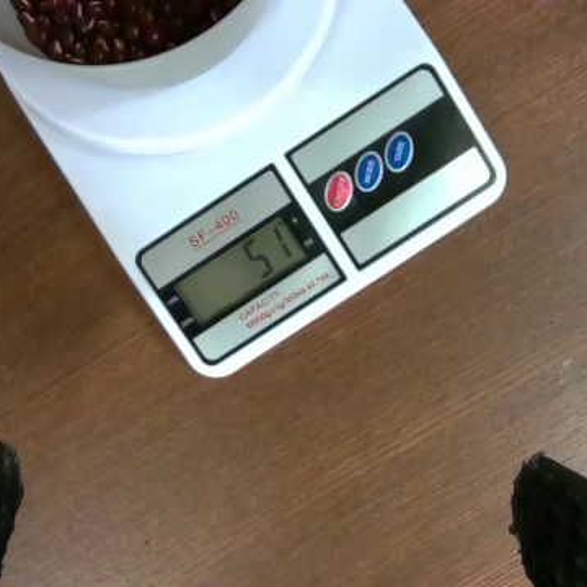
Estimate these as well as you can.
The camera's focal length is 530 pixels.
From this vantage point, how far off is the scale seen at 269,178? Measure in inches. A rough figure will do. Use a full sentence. The scale seen at 269,178 has a depth from the camera of 8 in.
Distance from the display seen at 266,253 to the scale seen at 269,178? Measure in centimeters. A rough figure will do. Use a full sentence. Measured in 3D, the distance from the scale seen at 269,178 to the display seen at 266,253 is 3 cm.
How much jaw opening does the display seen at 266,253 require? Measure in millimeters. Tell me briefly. Edge to edge, the display seen at 266,253 spans 20 mm.
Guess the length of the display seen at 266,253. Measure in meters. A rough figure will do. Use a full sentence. Measured end to end, the display seen at 266,253 is approximately 0.05 m.
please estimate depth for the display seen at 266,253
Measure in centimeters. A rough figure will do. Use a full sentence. The display seen at 266,253 is at a depth of 21 cm.
